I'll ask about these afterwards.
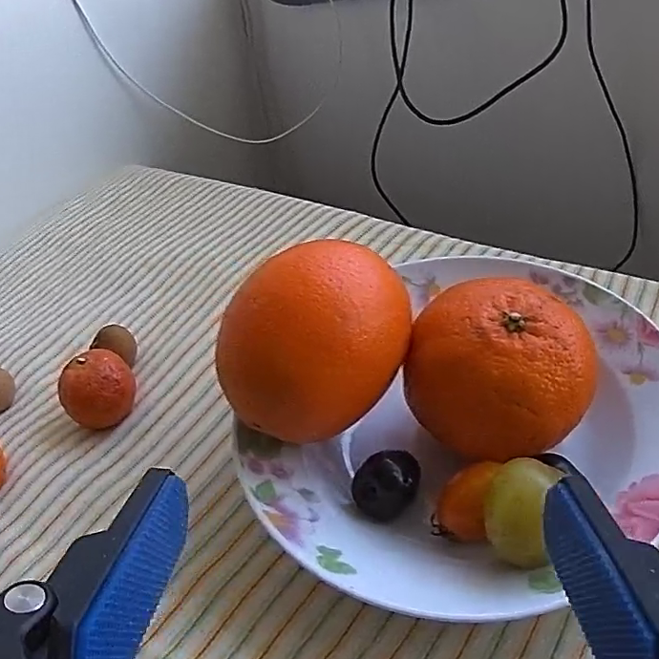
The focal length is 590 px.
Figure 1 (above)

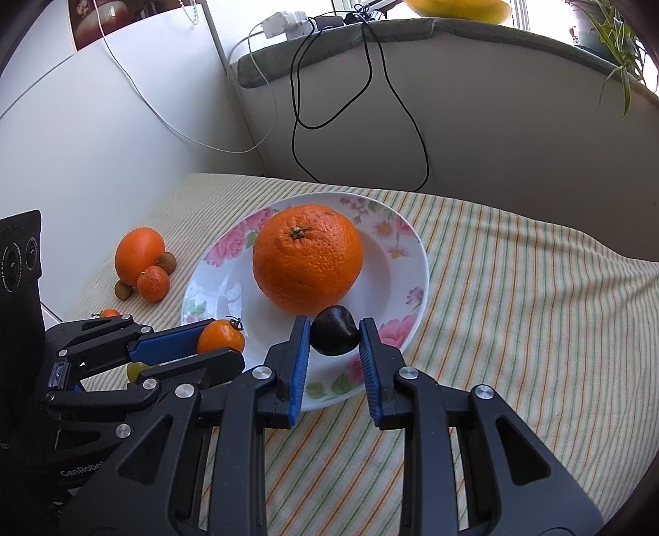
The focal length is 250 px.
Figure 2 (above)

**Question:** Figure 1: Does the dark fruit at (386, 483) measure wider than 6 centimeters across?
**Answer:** no

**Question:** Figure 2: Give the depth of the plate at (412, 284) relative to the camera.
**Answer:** about 14.4 centimeters

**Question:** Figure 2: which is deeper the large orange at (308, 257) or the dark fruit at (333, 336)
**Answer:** the large orange

